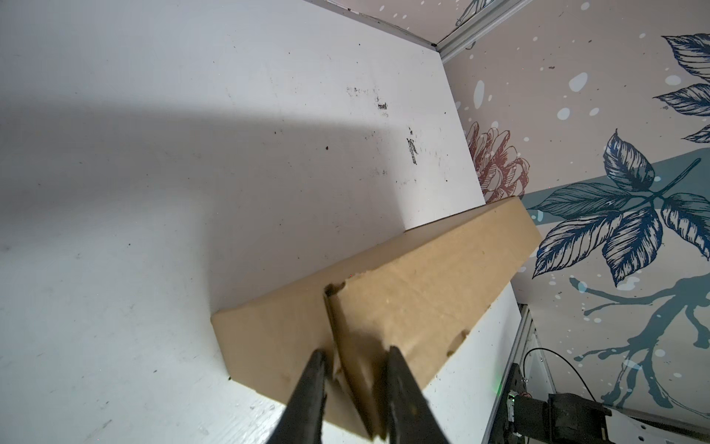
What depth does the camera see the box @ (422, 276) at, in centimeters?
About 11.9 centimeters
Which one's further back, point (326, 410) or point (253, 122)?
Point (253, 122)
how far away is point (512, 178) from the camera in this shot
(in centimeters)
About 67.7 centimeters
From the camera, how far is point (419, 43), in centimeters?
About 59.5 centimeters
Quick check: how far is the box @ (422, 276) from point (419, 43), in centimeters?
About 64.1 centimeters
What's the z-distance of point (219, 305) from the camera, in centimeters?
About 20.3 centimeters
